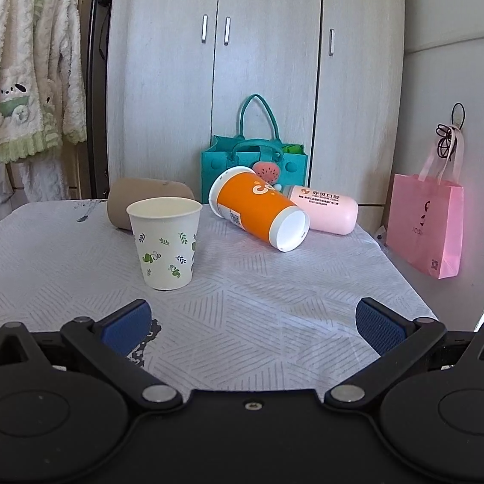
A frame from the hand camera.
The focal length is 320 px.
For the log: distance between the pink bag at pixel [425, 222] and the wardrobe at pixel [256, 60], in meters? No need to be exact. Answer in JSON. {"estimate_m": 0.73}
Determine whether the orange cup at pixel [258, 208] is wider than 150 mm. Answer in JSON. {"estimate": false}
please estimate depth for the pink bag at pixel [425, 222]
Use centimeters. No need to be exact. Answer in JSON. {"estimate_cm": 85}
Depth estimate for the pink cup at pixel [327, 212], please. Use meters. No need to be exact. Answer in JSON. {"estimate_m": 0.45}
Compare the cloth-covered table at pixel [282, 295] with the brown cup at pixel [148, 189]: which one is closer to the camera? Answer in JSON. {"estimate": "cloth-covered table"}
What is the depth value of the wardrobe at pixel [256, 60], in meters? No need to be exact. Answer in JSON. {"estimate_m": 0.93}
